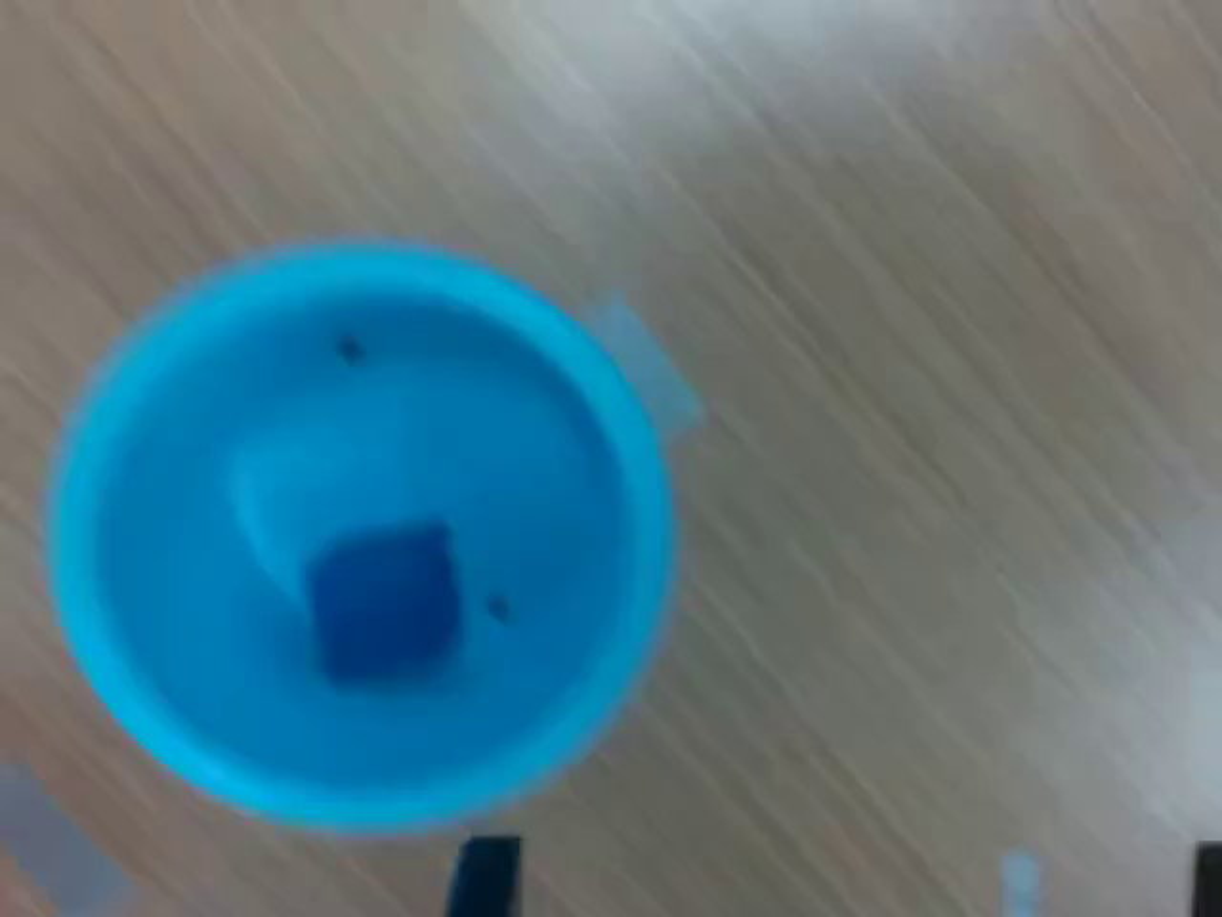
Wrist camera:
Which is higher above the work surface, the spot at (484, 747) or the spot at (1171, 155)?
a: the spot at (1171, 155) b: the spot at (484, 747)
b
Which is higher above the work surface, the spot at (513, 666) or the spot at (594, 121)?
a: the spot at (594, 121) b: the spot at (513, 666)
b
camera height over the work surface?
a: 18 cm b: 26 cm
b
